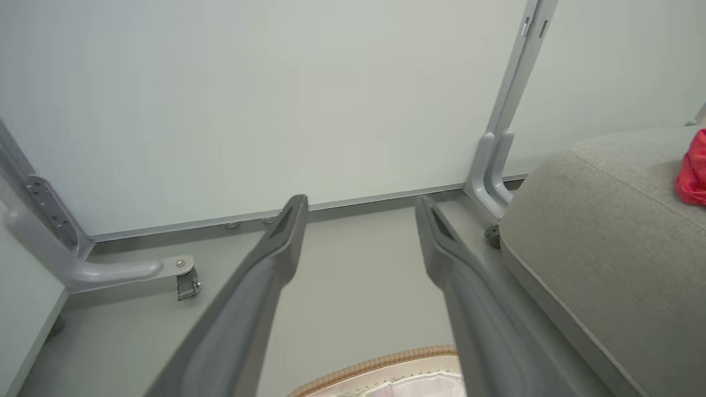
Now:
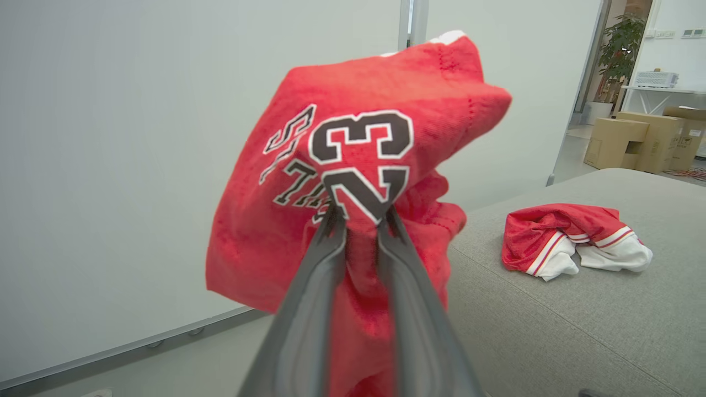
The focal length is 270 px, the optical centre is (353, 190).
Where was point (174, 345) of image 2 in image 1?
[250, 229]
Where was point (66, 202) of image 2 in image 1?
[150, 53]
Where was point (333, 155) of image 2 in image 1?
moved
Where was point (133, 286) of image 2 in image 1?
[216, 162]
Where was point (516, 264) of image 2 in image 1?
[701, 196]
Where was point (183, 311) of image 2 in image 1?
[261, 197]
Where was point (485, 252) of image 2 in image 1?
[649, 177]
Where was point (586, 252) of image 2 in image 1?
out of view
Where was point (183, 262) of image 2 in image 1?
[265, 145]
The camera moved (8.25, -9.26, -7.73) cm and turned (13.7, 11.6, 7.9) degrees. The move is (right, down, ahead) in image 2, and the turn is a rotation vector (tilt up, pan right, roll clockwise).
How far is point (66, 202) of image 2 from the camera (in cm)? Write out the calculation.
Same point in image 1: (150, 53)
Lens distortion: too large to triangulate
Estimated depth ~ 44.4 cm
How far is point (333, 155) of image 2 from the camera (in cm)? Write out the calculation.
Same point in image 1: it moved, so can't triangulate
Estimated depth ~ 8.4 cm
